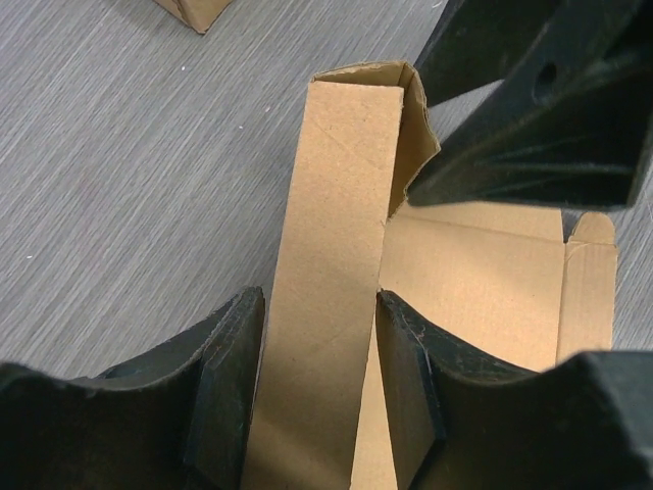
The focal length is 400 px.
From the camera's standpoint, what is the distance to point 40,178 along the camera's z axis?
0.825ft

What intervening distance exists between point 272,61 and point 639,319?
29.2 centimetres

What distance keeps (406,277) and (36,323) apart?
22.6 cm

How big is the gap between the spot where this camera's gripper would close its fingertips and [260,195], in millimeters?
124

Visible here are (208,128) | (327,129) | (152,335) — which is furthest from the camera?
(208,128)

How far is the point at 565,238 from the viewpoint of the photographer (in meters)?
0.258

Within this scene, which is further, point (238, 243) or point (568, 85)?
point (238, 243)

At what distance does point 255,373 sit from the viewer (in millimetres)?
133

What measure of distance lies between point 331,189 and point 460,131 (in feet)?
0.177

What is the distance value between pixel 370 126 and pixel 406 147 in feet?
0.115

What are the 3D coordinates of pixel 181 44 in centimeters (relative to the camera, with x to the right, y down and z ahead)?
(-9.9, -13.7, 26.9)

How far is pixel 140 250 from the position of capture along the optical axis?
0.811ft

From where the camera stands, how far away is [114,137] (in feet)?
0.845

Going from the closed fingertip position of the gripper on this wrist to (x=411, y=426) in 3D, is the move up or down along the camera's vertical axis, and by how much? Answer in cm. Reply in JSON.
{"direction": "down", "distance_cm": 2.2}

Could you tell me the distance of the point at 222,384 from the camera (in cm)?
9.0

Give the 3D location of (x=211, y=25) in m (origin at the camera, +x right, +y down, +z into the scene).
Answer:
(-0.079, -0.152, 0.273)

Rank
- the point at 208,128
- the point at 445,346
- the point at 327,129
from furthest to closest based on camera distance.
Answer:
the point at 208,128 → the point at 327,129 → the point at 445,346

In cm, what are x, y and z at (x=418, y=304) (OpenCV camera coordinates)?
(5.6, 3.6, 24.7)

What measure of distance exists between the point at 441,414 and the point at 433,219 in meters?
0.199

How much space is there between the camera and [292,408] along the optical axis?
0.110m

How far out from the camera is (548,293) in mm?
250

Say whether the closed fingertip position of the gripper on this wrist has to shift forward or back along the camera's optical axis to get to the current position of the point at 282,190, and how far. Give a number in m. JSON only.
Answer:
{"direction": "forward", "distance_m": 0.107}

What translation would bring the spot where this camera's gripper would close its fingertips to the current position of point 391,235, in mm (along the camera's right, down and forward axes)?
(44, -26, 104)

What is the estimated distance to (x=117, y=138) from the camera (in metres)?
0.258

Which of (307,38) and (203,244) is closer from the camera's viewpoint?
(203,244)

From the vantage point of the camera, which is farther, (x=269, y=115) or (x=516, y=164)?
(x=269, y=115)

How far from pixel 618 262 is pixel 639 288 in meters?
0.020
